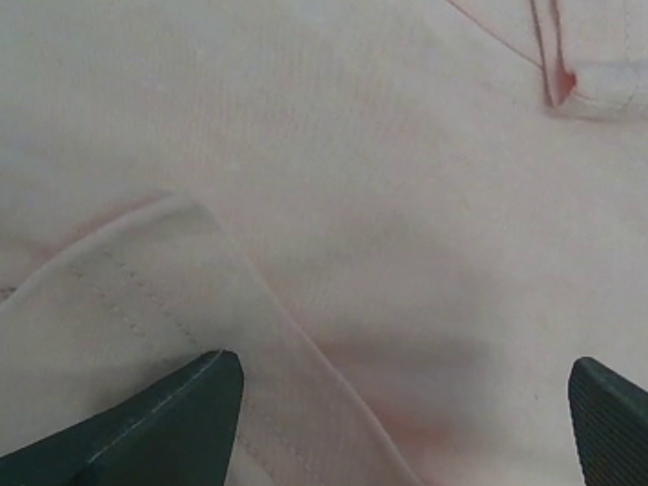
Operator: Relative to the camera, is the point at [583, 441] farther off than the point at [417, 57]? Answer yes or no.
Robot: no
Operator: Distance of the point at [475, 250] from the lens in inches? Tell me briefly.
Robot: Looks like 6.5 inches.
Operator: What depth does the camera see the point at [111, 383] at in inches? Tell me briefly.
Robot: Depth: 5.7 inches.
